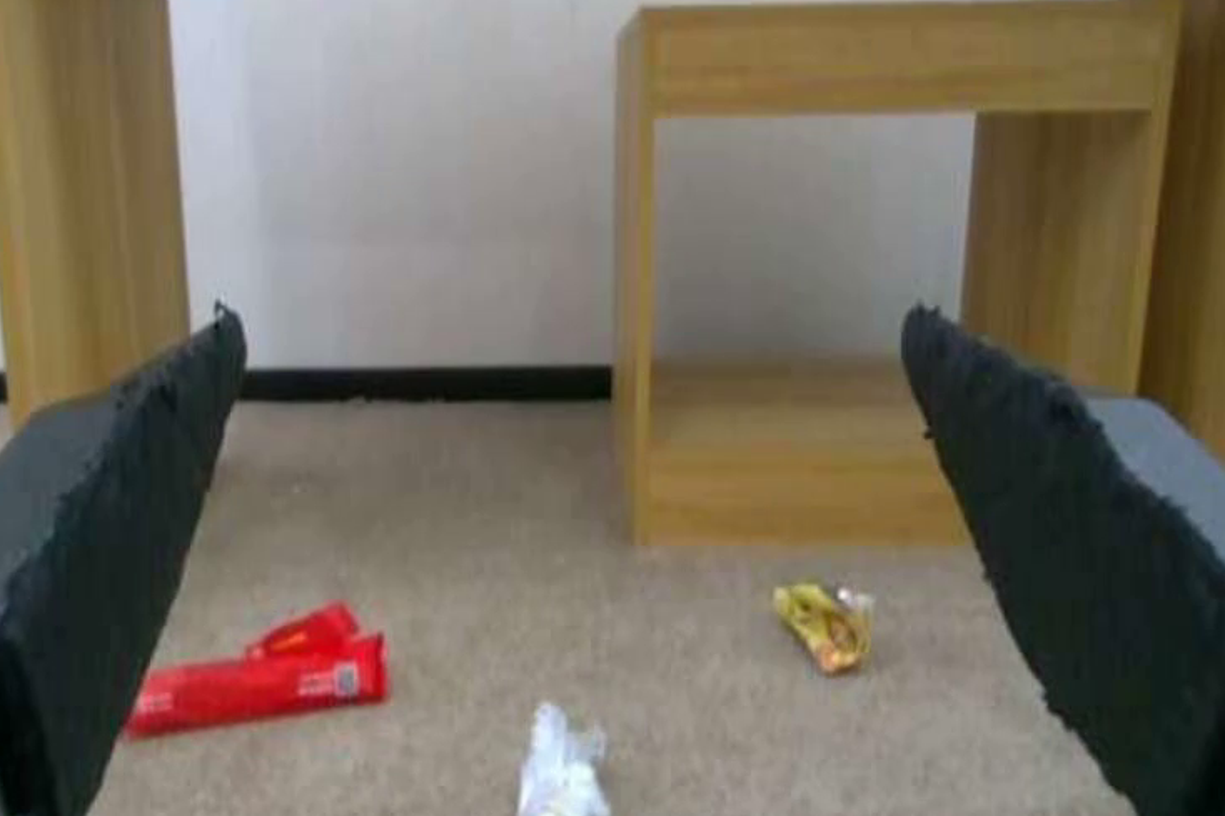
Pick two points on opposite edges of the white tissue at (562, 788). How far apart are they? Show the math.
Actual size ≈ 6.4 cm
Edges: (518, 788), (603, 788)
Size in pixels = 603 - 518 = 85 px
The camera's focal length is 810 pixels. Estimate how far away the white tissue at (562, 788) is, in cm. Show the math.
Distance = focal length · actual size / size in pixels = 810 · 6.4 / 85 = 61.0 cm
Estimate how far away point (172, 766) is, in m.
0.664
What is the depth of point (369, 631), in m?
0.829
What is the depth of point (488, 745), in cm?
68.0
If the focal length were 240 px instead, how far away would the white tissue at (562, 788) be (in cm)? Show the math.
Distance = focal length · actual size / size in pixels = 240 · 6.4 / 85 = 18.1 cm
